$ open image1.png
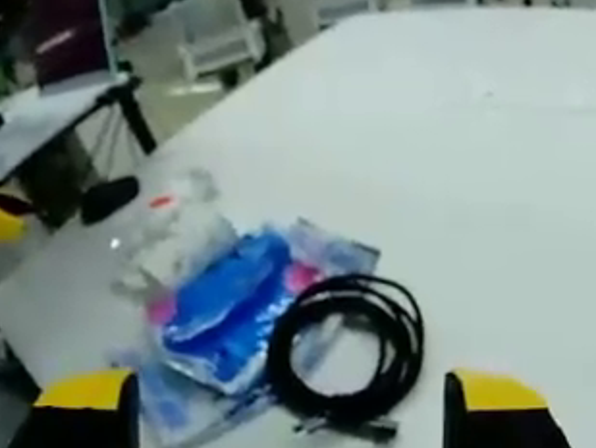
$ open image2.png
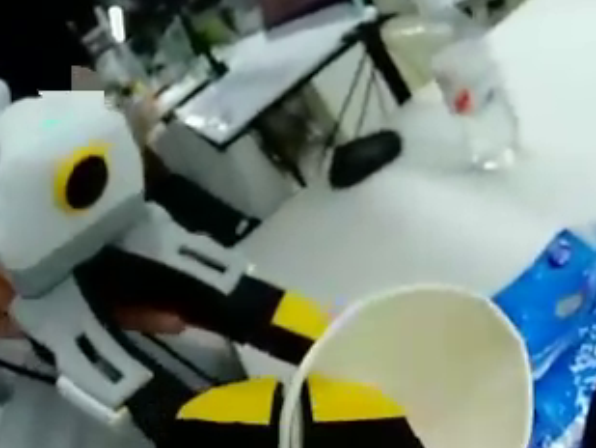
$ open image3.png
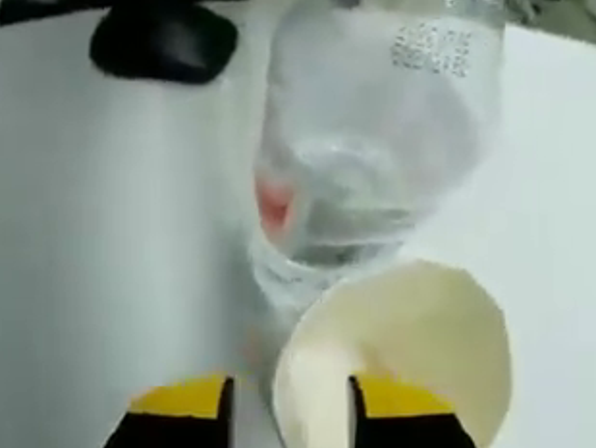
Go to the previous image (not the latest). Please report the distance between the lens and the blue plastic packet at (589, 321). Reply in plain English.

The depth of the blue plastic packet at (589, 321) is 17.1cm.

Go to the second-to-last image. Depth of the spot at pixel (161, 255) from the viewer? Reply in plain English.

The distance between the camera and the spot at pixel (161, 255) comes out to 18.1cm.

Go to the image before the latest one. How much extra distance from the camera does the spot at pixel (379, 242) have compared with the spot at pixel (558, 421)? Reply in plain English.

Along the viewing axis, the spot at pixel (379, 242) lies beyond the spot at pixel (558, 421) by 21.7cm.

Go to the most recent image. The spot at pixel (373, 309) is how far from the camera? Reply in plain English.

Relative to the camera, the spot at pixel (373, 309) sits at a depth of 11.3cm.

